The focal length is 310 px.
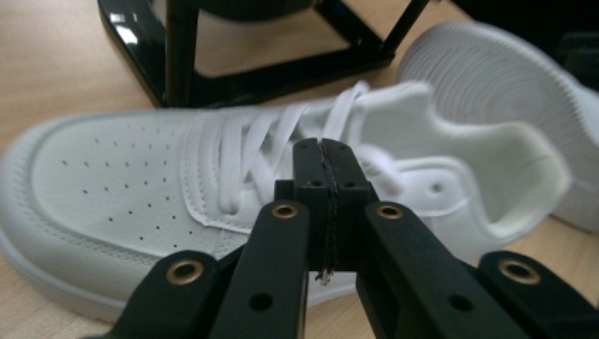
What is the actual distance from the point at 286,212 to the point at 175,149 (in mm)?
123

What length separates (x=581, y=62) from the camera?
13.01 inches

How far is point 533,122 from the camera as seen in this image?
9.12 inches

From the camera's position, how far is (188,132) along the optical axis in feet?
0.607

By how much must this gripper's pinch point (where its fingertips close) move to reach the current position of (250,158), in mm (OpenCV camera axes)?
(-32, -2, 67)

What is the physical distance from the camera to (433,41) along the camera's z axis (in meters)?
0.223

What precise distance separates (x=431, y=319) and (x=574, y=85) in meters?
0.258

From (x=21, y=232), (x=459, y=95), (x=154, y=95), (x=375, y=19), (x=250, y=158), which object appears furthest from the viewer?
(x=375, y=19)

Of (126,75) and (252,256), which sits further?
(126,75)

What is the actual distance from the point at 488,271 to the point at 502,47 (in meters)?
0.204

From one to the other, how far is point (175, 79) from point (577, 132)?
28.5 cm

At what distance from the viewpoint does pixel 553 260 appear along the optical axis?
0.265m

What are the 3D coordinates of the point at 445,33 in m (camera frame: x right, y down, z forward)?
(0.104, -0.097, 0.216)

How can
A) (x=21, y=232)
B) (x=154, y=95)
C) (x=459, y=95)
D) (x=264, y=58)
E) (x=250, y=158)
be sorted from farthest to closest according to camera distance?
(x=264, y=58) → (x=459, y=95) → (x=154, y=95) → (x=250, y=158) → (x=21, y=232)

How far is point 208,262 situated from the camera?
0.205 ft

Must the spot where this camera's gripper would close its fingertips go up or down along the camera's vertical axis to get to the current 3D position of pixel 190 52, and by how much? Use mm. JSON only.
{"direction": "up", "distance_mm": 62}

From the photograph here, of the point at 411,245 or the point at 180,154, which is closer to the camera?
the point at 411,245

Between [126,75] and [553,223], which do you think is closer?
[126,75]

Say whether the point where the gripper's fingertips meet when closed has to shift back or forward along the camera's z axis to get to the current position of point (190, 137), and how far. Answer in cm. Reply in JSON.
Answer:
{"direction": "forward", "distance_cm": 7.5}

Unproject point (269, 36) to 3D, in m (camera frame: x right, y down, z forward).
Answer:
(-0.030, -0.132, 0.302)

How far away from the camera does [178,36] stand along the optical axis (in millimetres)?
162

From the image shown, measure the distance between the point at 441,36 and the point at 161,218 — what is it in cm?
22.0

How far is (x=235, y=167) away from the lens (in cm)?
17.2

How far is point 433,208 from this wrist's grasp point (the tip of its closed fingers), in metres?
0.100

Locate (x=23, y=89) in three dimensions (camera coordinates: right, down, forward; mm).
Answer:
(-170, -49, 187)

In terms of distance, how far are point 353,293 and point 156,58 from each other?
8.30 inches

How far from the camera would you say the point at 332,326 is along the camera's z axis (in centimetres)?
17.3
